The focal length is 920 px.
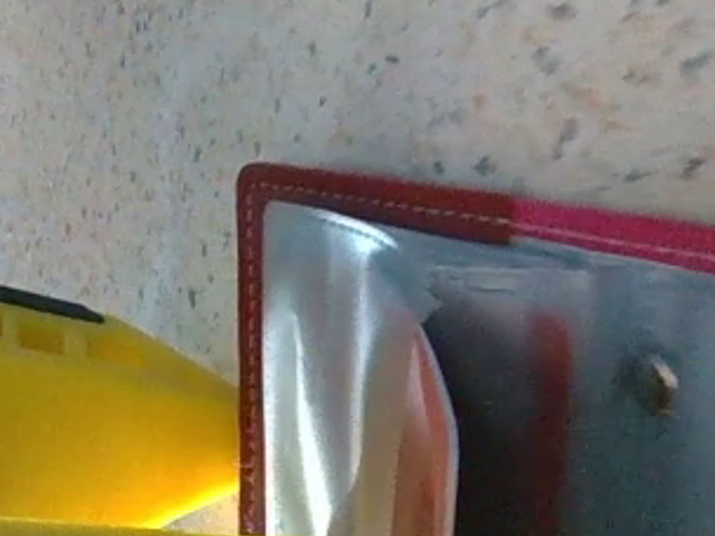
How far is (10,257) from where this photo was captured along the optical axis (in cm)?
30.4

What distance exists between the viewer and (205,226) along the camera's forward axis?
0.593 ft

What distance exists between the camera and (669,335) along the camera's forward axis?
0.088 m

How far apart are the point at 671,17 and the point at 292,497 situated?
0.092 metres

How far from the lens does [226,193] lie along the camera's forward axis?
17.2cm

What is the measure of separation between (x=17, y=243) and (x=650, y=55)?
247mm

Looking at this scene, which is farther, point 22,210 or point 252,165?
point 22,210

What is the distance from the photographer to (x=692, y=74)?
0.088 meters

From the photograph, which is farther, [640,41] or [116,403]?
[116,403]

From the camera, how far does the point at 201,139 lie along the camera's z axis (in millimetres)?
180

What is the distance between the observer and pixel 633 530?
0.092 m

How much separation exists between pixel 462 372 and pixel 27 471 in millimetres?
81

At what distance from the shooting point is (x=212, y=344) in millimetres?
180

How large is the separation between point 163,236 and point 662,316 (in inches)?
5.12

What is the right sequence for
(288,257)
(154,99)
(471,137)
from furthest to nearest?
1. (154,99)
2. (288,257)
3. (471,137)

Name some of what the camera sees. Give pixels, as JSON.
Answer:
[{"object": "thin red card", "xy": [436, 513]}]

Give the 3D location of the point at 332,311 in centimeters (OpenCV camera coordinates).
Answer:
(-0.3, 0.6, 13.5)

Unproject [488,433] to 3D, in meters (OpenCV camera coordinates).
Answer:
(0.016, 0.020, 0.110)
